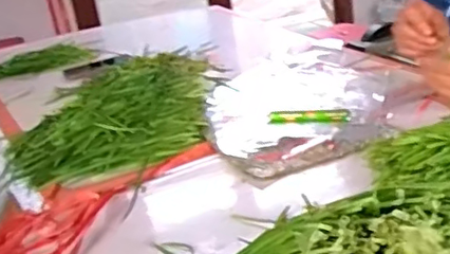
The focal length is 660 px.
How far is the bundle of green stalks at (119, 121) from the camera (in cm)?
110.2
